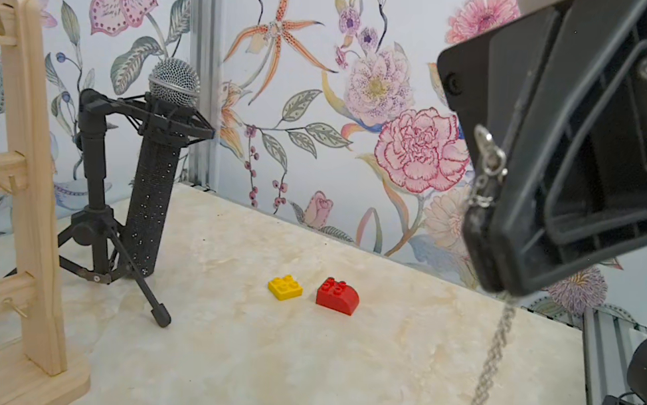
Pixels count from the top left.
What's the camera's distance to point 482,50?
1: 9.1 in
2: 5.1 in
2
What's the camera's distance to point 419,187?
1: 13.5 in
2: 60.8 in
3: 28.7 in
3
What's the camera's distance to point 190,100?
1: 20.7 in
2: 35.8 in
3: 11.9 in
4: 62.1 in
1
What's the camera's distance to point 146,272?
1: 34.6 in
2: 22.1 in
2
